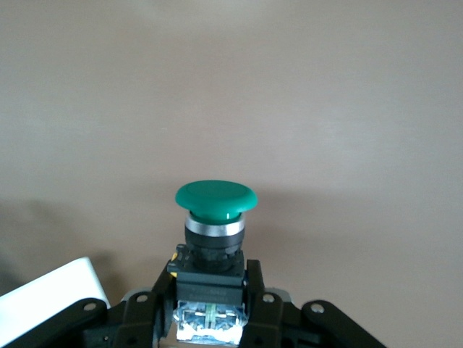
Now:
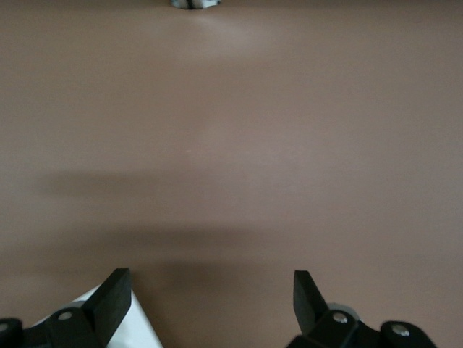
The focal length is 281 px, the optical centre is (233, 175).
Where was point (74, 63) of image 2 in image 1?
[57, 29]
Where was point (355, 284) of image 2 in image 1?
[315, 286]
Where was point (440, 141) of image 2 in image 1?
[445, 139]
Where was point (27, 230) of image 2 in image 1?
[17, 189]
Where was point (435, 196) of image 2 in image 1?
[425, 205]
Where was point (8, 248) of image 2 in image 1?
[2, 203]
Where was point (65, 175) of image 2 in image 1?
[48, 142]
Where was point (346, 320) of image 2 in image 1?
on the gripper
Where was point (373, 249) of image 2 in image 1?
[341, 253]
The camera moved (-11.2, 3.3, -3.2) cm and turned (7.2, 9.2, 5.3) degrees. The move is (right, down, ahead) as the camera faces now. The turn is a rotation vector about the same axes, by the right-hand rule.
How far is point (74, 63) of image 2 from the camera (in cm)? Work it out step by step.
Match in image 1: (57, 29)
Lens distortion: small
Without the rotation = (57, 29) rotated by (-7.2, -9.2, -5.3) degrees = (-14, 76)
Disparity in x = -14 - 74 = -88 px
Pixels from centre = -14 - 233 = -247 px
Depth = (focal length * move right - pixels from centre * move ahead) / disparity = (281 * (-11.2) - (-247) * (-3.2)) / (-88) = (-3147.2 - 790.4) / (-88) = -3937.6 / (-88) = 44.7 cm
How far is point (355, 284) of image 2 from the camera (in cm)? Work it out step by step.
Match in image 1: (315, 286)
Lens distortion: small
Without the rotation = (315, 286) rotated by (-7.2, -9.2, -5.3) degrees = (283, 318)
Disparity in x = 283 - 355 = -72 px
Pixels from centre = 283 - 233 = 50 px
Depth = (focal length * move right - pixels from centre * move ahead) / disparity = (281 * (-11.2) - 50 * (-3.2)) / (-72) = (-3147.2 - (-160)) / (-72) = -2987.2 / (-72) = 41.5 cm
